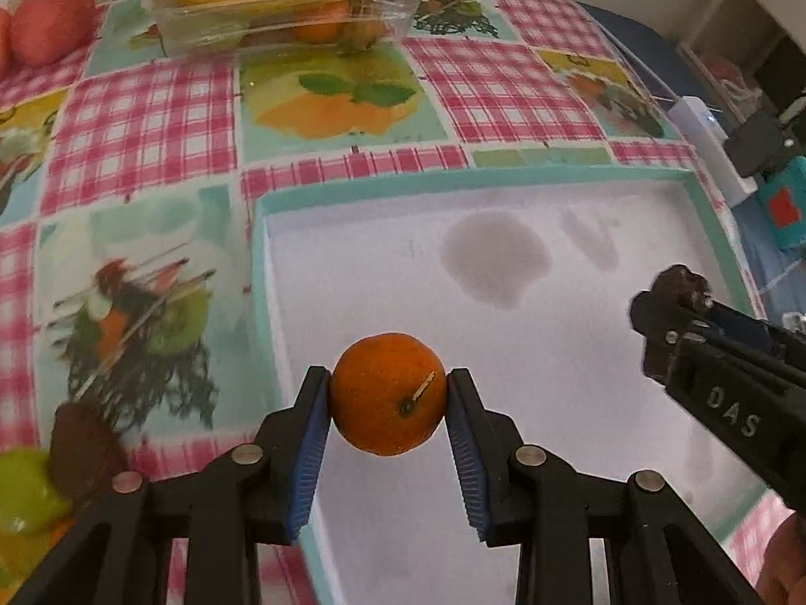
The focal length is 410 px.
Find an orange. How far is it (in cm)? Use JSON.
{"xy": [389, 383], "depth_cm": 10.6}
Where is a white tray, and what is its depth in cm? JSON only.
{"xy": [349, 260], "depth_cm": 18.4}
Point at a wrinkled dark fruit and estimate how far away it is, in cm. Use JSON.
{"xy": [88, 454], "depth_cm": 11.0}
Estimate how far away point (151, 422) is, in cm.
14.4
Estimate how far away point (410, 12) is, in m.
0.220
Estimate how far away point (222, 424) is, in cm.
15.0
